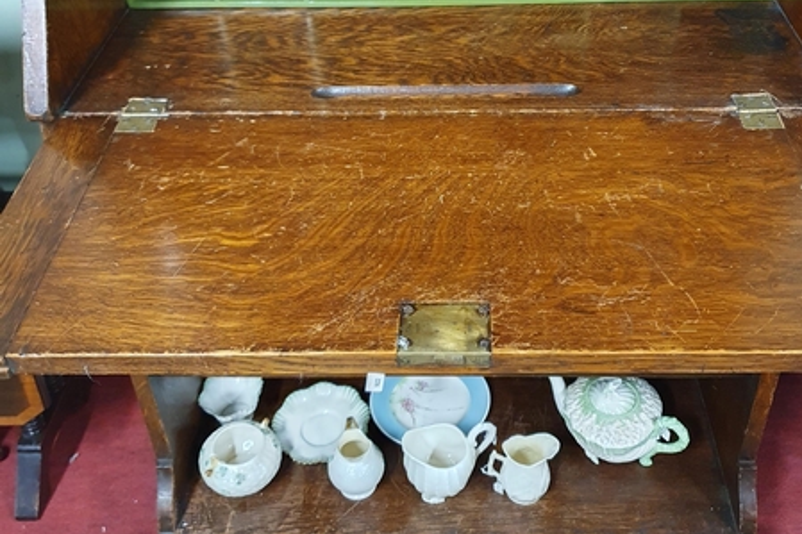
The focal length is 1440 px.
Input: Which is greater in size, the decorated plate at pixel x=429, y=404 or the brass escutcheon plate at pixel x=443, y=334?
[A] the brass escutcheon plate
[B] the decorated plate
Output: B
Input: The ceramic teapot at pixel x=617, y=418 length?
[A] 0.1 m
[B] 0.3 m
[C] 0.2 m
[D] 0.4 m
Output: C
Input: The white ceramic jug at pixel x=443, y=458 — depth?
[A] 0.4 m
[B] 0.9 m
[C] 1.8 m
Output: C
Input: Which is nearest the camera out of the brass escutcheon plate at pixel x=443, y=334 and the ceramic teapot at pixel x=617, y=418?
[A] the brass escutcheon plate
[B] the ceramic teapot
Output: A
